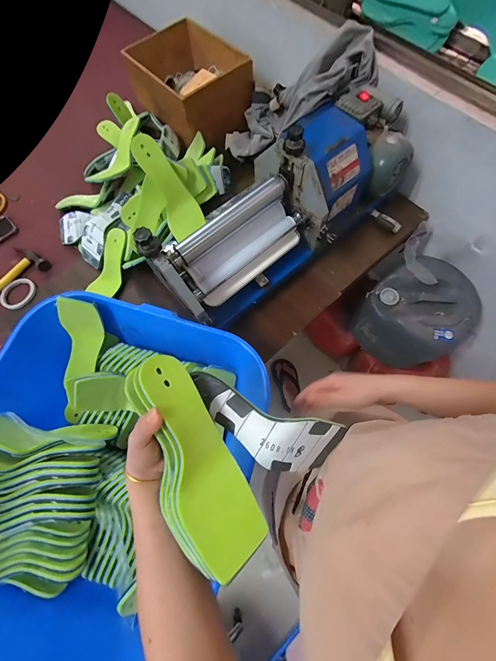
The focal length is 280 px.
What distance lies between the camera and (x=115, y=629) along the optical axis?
1.563 ft

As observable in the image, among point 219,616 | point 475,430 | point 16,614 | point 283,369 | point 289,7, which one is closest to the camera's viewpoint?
point 475,430

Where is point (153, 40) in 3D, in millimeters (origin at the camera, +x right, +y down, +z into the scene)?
(-295, -903, 859)

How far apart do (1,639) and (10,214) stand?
997 millimetres

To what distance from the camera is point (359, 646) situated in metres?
0.157

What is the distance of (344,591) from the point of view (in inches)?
6.85

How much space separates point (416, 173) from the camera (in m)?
0.761

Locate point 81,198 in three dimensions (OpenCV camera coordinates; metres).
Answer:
(-0.506, -0.402, 0.838)

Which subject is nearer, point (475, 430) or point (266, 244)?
point (475, 430)

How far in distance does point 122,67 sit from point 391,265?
1.262m

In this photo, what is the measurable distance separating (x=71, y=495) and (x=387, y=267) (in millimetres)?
1193

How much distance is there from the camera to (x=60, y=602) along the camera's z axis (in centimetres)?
48.2

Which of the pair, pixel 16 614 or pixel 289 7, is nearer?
pixel 16 614

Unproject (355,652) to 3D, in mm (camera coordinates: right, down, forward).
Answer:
(61, 183, 157)

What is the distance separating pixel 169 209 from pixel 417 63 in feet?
2.171

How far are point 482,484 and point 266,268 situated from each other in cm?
55.7

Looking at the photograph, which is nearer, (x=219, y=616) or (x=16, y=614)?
(x=219, y=616)

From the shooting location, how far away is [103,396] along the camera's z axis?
20.37 inches

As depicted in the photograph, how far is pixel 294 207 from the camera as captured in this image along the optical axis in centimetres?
64.2

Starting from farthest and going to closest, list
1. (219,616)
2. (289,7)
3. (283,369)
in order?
(283,369), (289,7), (219,616)

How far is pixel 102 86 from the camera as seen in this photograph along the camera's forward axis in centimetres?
102.9

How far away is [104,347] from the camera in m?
0.621

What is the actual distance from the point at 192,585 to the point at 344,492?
202 millimetres
